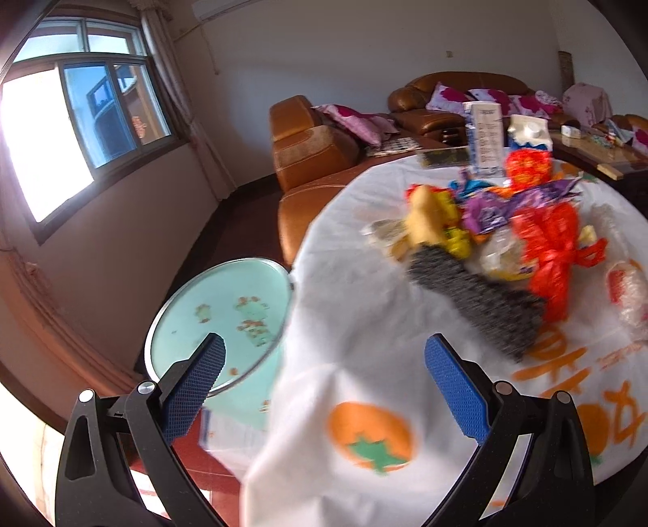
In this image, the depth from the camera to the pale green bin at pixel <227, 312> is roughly 0.395 m.
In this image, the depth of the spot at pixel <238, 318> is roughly 0.408 m.
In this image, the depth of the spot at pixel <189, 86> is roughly 1.835 m.
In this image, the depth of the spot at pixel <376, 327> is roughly 0.179 m.
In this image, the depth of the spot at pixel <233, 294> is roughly 0.387 m.
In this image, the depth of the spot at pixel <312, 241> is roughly 0.308 m.
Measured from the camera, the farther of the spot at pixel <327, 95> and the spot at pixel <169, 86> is the spot at pixel <327, 95>.
